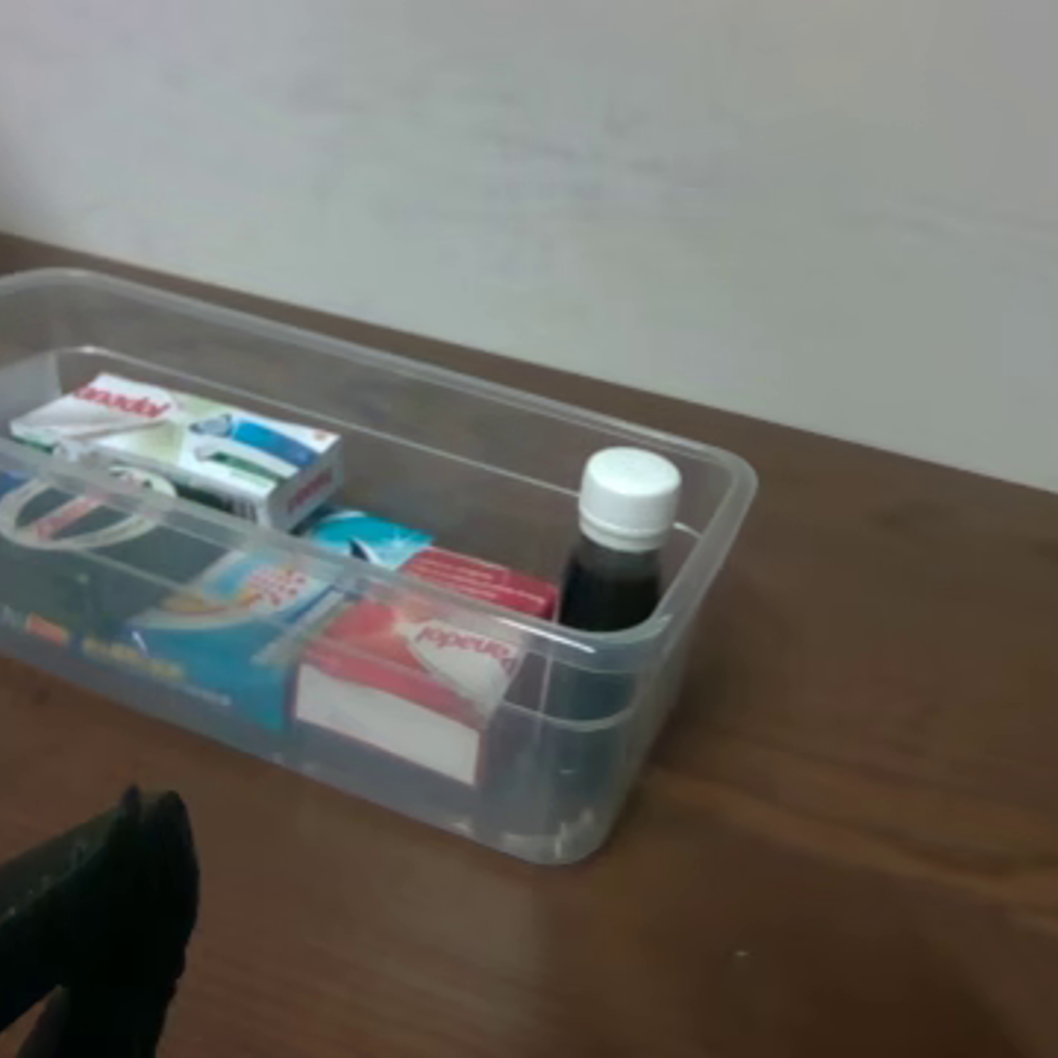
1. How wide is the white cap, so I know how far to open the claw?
About 2.8 centimeters
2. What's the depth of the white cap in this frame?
About 28.1 centimeters
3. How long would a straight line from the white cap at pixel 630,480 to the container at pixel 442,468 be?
About 12.7 centimeters
